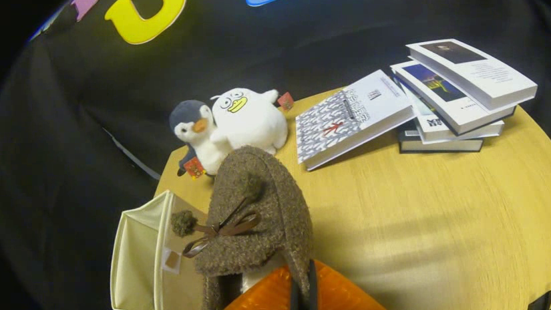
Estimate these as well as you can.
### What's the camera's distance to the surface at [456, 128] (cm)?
Its depth is about 25.1 cm.

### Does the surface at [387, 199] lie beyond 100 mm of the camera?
Yes.

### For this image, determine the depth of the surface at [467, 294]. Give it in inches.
Close to 5.9 in.

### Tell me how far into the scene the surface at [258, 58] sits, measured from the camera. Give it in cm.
Maybe 55.4 cm.

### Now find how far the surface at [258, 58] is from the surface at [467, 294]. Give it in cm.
73.4 cm

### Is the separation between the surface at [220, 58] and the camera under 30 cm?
No.

